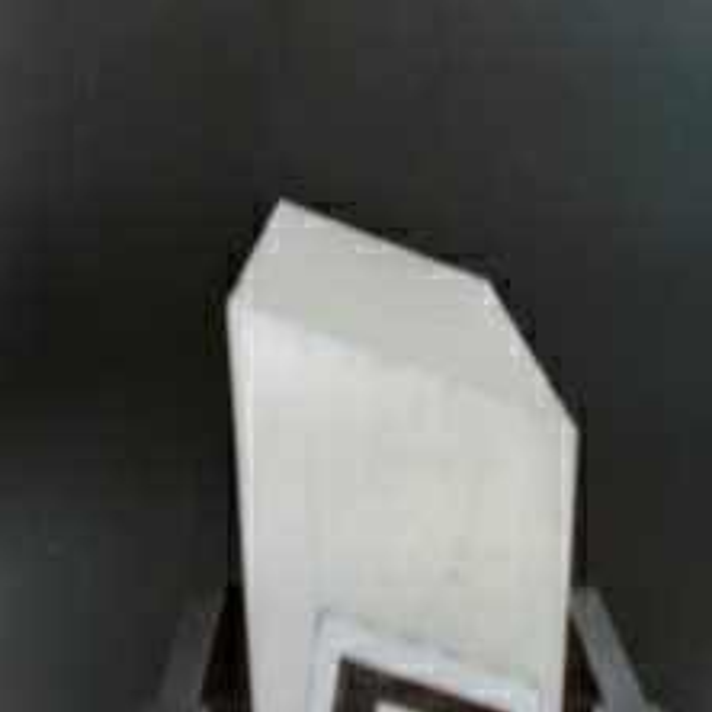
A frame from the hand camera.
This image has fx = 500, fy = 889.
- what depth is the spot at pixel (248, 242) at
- Approximately 89 mm.
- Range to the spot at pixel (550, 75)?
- 92 mm, roughly.
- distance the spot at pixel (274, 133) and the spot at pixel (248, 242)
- Best guess: 12 mm.
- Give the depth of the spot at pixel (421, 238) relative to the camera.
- It's 94 mm away.
